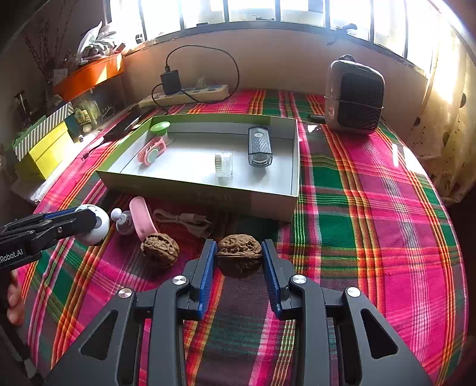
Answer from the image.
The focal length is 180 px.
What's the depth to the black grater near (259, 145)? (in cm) Approx. 20.3 cm
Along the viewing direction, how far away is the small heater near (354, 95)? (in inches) Approx. 8.3 in
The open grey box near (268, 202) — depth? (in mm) Approx. 148 mm
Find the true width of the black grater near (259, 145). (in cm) Approx. 2.6 cm
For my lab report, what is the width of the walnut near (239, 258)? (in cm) Approx. 2.8 cm
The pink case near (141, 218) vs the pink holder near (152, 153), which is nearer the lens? The pink case
